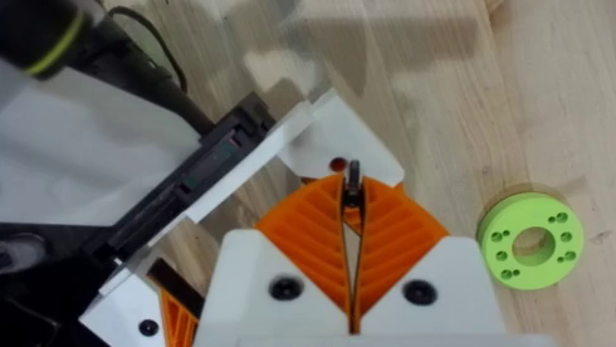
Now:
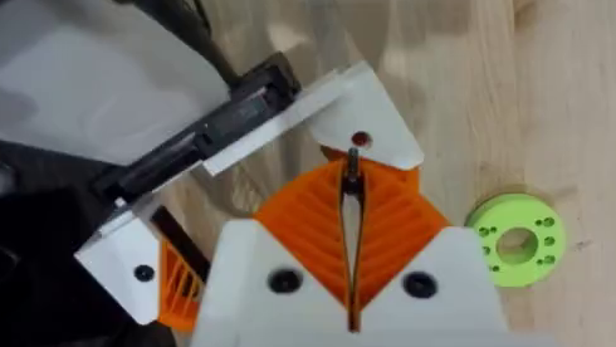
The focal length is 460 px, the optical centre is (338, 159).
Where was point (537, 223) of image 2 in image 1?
[550, 220]
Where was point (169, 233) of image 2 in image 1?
[168, 284]
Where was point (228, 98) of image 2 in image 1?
[199, 145]
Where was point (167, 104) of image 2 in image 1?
[138, 165]
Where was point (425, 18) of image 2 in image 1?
[401, 34]
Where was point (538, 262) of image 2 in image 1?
[559, 259]
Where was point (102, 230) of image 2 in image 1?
[102, 290]
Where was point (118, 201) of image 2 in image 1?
[117, 260]
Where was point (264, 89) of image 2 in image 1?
[233, 132]
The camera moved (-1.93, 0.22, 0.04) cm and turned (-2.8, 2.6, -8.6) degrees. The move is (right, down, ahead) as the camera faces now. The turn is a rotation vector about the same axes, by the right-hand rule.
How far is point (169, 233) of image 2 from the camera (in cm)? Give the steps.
Same point in image 1: (168, 284)
Lens distortion: small
Corrected for the turn = (168, 284) rotated by (2.8, -2.6, 8.6) degrees = (131, 234)
Disparity in x = 131 - 169 = -38 px
Pixels from centre = 131 - 338 = -207 px
Depth = (focal length × move right - pixels from centre × move ahead) / disparity = (460 × (-1.93) - (-207) × 0.04) / (-38) = (-887.8 - (-8.28)) / (-38) = -879.52 / (-38) = 23.1 cm
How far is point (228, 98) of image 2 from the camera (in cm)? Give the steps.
Same point in image 1: (199, 145)
Lens distortion: small
Corrected for the turn = (199, 145) rotated by (2.8, -2.6, 8.6) degrees = (181, 100)
Disparity in x = 181 - 228 = -47 px
Pixels from centre = 181 - 338 = -157 px
Depth = (focal length × move right - pixels from centre × move ahead) / disparity = (460 × (-1.93) - (-157) × 0.04) / (-47) = (-887.8 - (-6.28)) / (-47) = -881.52 / (-47) = 18.8 cm
